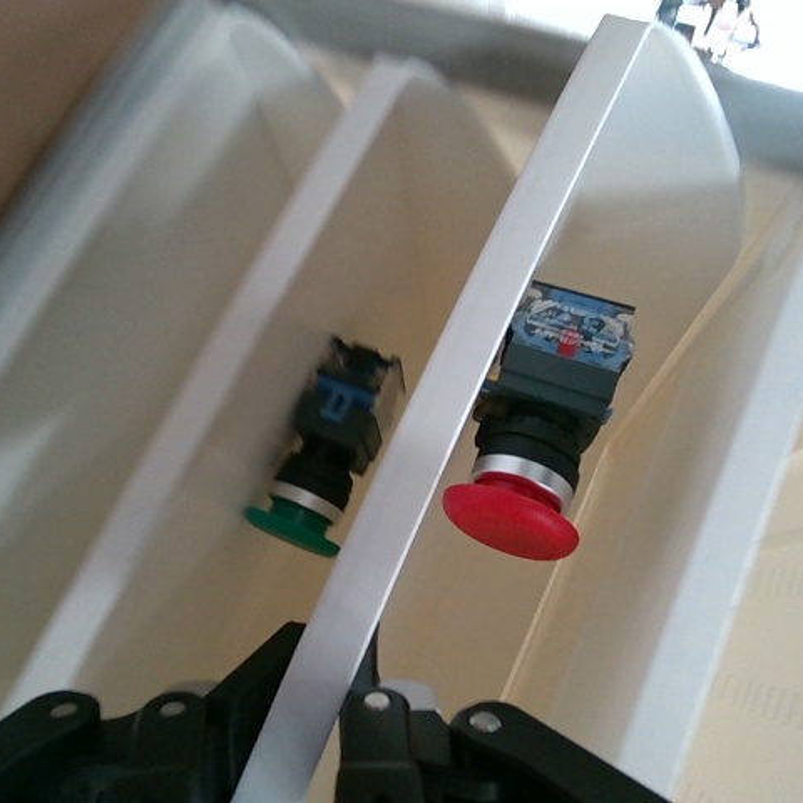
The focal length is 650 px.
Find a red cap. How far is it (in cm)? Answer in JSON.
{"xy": [504, 511], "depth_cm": 17.6}
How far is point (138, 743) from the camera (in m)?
0.10
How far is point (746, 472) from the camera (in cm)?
14.8
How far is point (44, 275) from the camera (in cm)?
19.7
